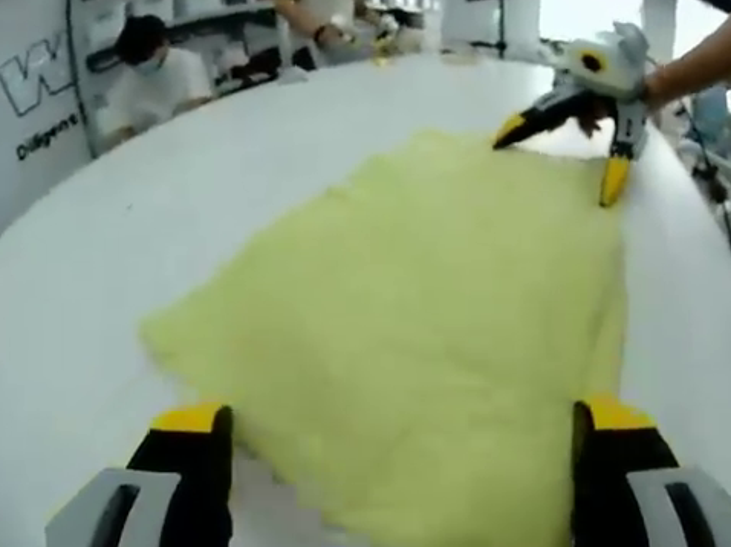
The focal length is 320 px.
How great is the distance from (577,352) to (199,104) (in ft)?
5.130

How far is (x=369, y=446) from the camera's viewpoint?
4.40 inches

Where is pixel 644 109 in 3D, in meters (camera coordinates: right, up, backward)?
(0.281, 0.171, -0.208)

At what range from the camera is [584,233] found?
0.645ft

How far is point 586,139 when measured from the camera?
371mm

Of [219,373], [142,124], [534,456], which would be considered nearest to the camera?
[534,456]

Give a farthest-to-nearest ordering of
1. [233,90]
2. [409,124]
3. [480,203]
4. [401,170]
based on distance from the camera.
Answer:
[233,90], [409,124], [401,170], [480,203]

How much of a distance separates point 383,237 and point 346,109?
0.406 m

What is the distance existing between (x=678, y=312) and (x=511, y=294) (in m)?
0.121

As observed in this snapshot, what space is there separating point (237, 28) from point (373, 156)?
2989 millimetres

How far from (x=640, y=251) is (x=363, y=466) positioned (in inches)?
9.17

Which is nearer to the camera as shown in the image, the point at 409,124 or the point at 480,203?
the point at 480,203

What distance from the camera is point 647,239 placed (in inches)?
7.33

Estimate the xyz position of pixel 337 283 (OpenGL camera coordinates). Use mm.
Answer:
(-16, -5, -178)

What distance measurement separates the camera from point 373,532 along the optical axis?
0.087m

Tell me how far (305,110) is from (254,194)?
1.139 feet

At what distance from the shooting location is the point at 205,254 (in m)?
0.219

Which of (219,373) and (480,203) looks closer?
(219,373)

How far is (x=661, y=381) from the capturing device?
4.11 inches

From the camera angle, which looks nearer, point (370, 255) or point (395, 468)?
point (395, 468)

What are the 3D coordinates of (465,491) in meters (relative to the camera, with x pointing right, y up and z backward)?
(0.033, -0.079, -0.094)

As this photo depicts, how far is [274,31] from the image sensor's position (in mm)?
2314

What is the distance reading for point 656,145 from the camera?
381mm
